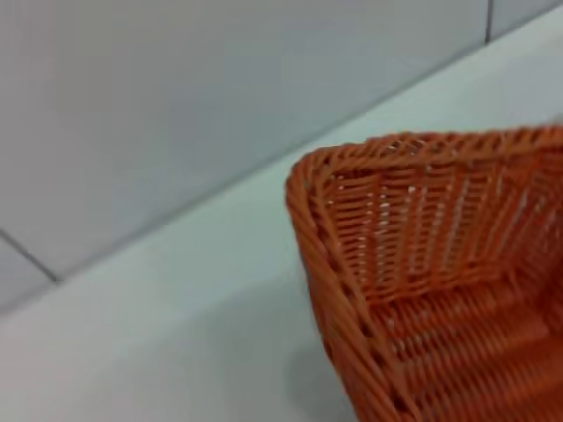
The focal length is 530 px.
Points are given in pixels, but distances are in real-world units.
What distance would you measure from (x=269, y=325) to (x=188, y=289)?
85 millimetres

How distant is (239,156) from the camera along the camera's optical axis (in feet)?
1.758

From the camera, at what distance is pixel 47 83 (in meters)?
0.381

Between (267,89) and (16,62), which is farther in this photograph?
(267,89)

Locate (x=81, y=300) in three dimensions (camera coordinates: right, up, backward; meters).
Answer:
(-0.181, -0.081, -0.504)

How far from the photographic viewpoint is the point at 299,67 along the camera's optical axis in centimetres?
49.1

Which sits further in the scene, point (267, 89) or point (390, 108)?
point (390, 108)

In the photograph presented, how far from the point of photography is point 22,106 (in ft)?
1.256

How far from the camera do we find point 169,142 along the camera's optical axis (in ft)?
1.558

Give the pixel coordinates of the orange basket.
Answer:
[440, 265]

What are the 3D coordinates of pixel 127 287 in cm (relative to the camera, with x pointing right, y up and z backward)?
(-13.8, -7.0, -50.2)

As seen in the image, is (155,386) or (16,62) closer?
(16,62)

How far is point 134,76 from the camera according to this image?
0.410 meters

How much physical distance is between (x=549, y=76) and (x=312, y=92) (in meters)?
0.259

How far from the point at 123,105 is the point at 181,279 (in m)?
0.166

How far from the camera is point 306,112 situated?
1.772 ft

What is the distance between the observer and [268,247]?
502 millimetres

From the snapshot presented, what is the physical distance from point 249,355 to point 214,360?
0.030 meters
